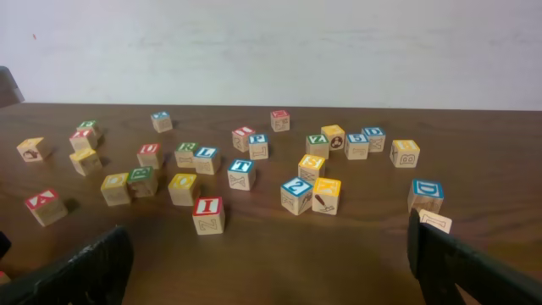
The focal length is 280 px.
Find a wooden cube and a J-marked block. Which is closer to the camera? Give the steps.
Wooden cube: pixel (207, 215), depth ≈ 29.9 cm
J-marked block: pixel (405, 149), depth ≈ 40.0 cm
Comparison: 29.9 < 40.0
Closer to the camera: wooden cube
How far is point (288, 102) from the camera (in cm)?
61.4
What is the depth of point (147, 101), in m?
0.673
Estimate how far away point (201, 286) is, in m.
0.260
